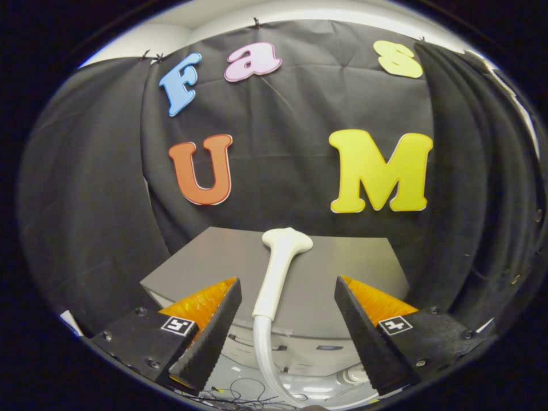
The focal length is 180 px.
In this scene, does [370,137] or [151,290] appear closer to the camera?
[151,290]

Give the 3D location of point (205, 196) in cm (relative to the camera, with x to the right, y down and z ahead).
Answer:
(-26.6, -4.0, 68.2)

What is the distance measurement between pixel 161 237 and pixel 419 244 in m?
1.13

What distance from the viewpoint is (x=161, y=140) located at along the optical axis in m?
0.61

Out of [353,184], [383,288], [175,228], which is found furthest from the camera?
[175,228]

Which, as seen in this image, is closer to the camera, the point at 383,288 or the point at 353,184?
the point at 383,288

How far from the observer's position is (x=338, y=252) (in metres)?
0.38

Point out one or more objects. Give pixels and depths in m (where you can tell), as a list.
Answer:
- pale ribbed hose (263, 354)
- garment steamer (281, 265): 0.298 m
- flat grey desk (332, 268): 0.325 m

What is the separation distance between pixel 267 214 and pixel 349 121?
45.9 cm

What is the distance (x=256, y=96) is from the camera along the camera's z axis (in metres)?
0.50

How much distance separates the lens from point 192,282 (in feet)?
0.97

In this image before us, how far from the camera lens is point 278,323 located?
20.8 cm

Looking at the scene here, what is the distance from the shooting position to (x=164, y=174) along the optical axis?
66.8 centimetres

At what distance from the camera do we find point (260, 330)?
18.3 centimetres

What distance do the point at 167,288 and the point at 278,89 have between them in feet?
2.21

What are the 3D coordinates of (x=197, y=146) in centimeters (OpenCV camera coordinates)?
(-28.8, -24.8, 61.1)

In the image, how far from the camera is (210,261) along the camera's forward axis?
14.44 inches

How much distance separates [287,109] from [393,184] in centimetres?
44.0
